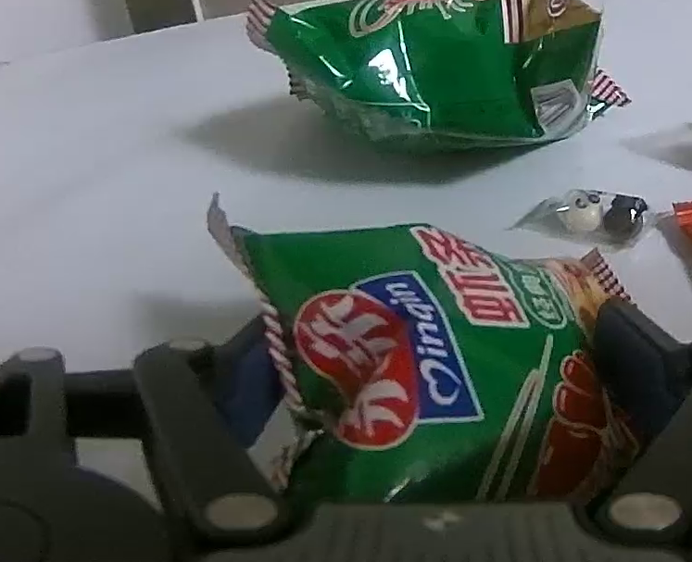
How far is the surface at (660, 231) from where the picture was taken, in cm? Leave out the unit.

23.5

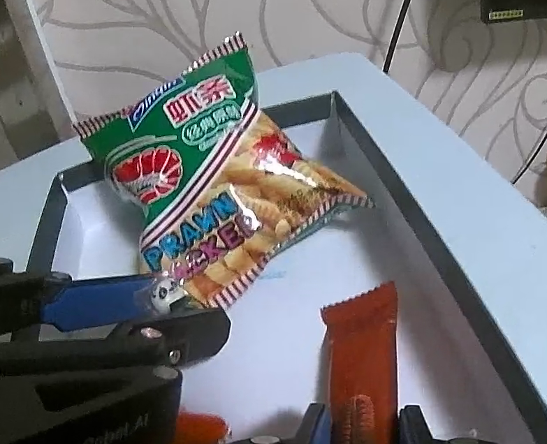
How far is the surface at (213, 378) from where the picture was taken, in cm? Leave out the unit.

20.1

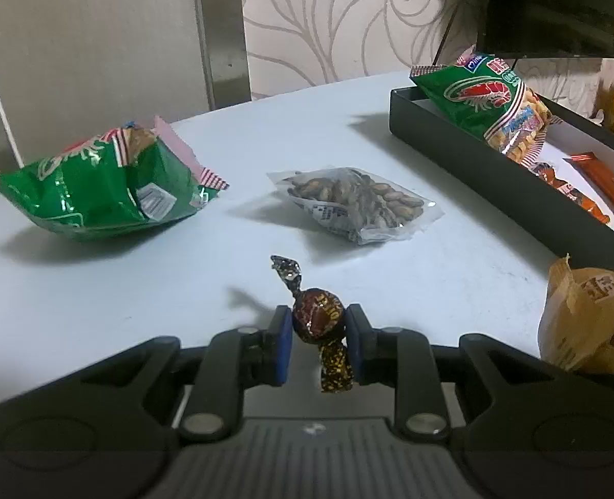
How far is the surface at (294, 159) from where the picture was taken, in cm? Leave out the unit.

31.1

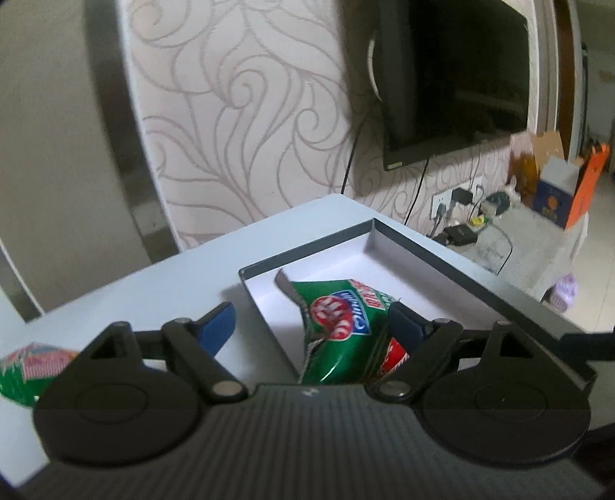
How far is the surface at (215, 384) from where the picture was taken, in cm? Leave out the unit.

6.0

